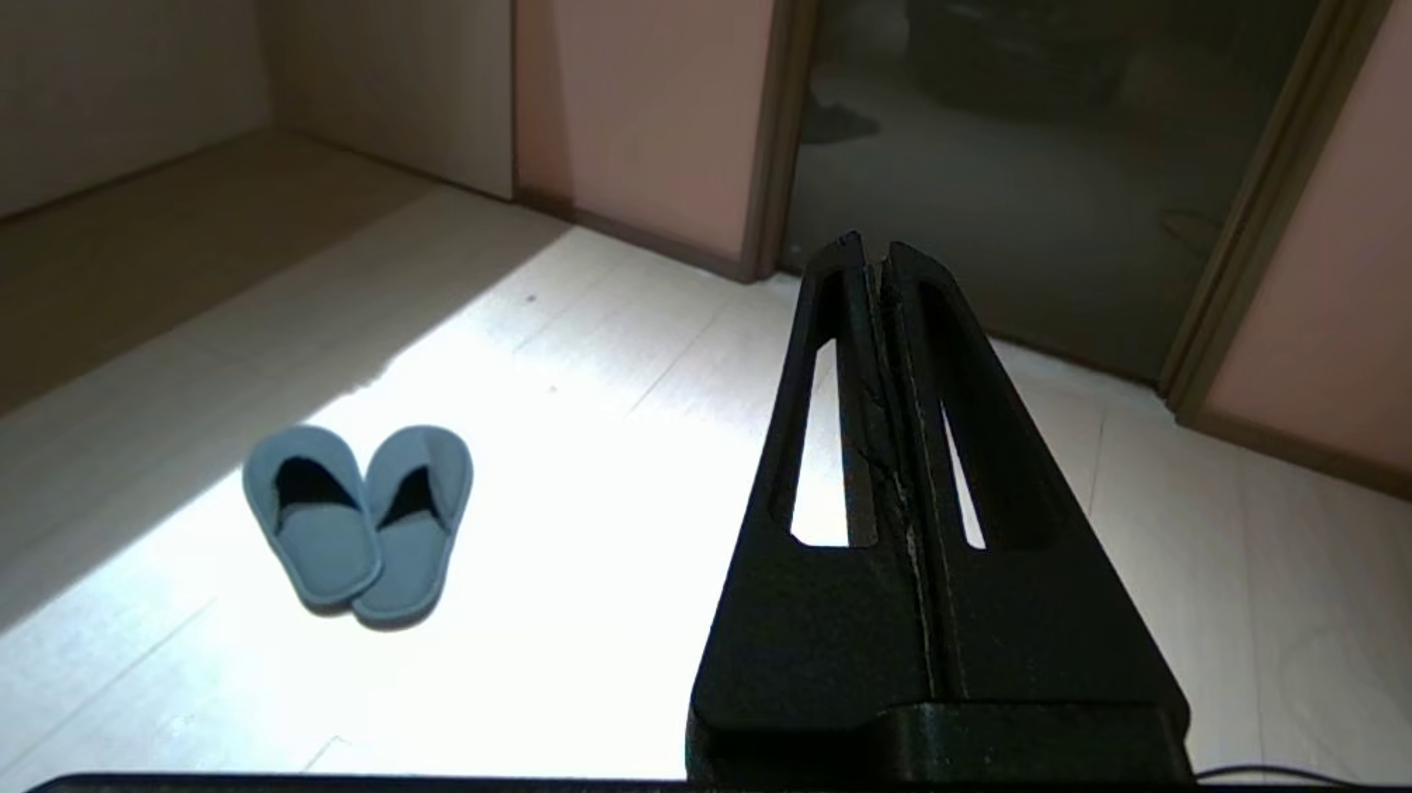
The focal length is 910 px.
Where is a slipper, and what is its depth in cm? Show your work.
Pixel: (417, 477)
Endpoints: (373, 518), (454, 538)
Size in the image = √((454 − 373)² + (538 − 518)²) = 83 px
Actual size ≈ 8.8 cm
Distance = focal length × actual size ÷ size in the image = 910 × 8.8 ÷ 83 = 96.5 cm
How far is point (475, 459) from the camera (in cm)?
108.2
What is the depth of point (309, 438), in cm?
104.5
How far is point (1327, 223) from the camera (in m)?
1.162
